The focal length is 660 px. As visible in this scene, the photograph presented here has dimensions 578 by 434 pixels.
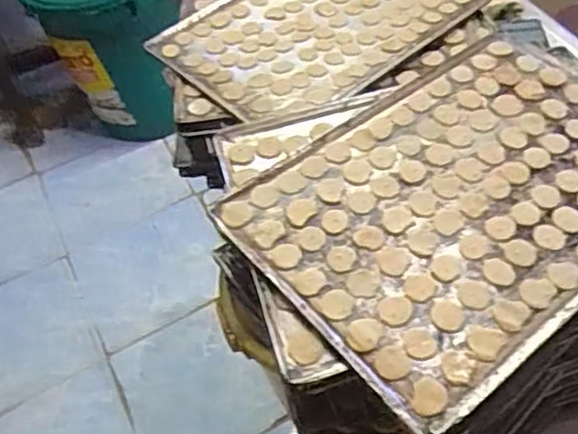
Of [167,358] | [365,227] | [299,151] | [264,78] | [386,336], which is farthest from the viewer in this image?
[167,358]

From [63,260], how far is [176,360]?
577mm

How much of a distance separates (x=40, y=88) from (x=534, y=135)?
211.4 cm

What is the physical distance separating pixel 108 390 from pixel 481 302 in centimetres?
137.7

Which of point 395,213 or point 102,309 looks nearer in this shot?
point 395,213

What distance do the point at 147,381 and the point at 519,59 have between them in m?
1.308

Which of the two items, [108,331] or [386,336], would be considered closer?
[386,336]

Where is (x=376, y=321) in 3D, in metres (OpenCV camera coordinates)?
(0.077, 0.092, 0.574)

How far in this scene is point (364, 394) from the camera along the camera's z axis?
1.851 feet

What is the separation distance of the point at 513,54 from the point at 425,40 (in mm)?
212

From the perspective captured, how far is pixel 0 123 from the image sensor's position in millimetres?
2629

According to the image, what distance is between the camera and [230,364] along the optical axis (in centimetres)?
169.7

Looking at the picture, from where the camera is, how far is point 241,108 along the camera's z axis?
3.069 ft

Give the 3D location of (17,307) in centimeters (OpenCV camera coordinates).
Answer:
(-77.4, 26.0, 203.1)

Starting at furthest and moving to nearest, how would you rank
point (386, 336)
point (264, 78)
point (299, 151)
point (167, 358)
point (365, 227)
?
1. point (167, 358)
2. point (264, 78)
3. point (299, 151)
4. point (365, 227)
5. point (386, 336)

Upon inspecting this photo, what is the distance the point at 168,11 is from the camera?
2.041m

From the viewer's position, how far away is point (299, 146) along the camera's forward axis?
2.402ft

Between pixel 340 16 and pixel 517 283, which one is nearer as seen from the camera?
pixel 517 283

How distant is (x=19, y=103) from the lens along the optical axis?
2.576m

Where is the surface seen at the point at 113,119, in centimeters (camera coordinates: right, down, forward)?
(-60.2, -34.1, 239.7)

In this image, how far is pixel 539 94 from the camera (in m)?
0.738

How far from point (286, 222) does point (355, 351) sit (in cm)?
15.8

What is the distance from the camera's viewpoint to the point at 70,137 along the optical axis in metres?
2.502
